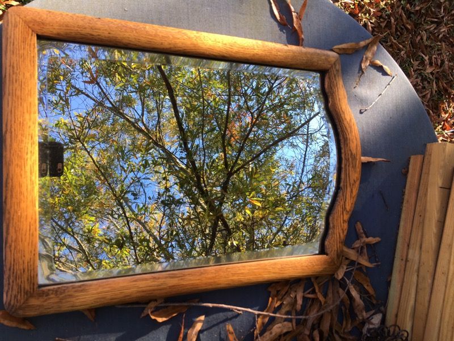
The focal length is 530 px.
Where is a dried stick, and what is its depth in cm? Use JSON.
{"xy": [253, 311], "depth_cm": 84.4}
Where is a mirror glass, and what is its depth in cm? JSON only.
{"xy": [176, 163], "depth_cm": 79.9}
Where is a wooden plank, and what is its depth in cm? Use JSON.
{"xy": [404, 237], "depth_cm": 91.3}
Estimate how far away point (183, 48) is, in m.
0.772
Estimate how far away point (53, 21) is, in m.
0.719
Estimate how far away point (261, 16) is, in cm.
84.9
